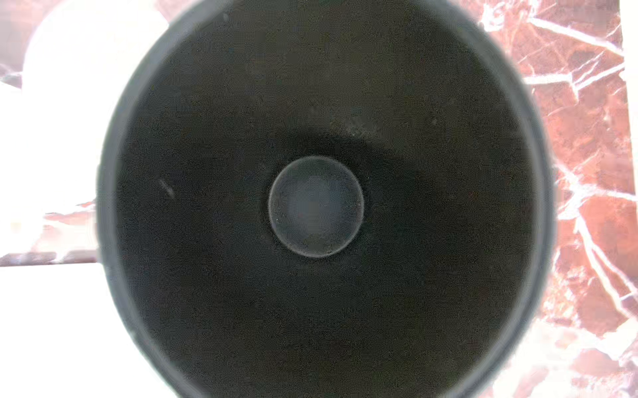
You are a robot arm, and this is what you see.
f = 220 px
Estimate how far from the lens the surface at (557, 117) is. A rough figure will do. around 20 centimetres
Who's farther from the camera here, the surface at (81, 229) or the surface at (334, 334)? the surface at (81, 229)
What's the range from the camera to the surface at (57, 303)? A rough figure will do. around 22 centimetres
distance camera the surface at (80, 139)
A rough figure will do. around 22 centimetres
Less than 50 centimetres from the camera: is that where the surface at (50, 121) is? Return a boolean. true
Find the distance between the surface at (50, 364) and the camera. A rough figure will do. around 21 centimetres
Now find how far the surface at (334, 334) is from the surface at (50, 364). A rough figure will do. around 31 centimetres
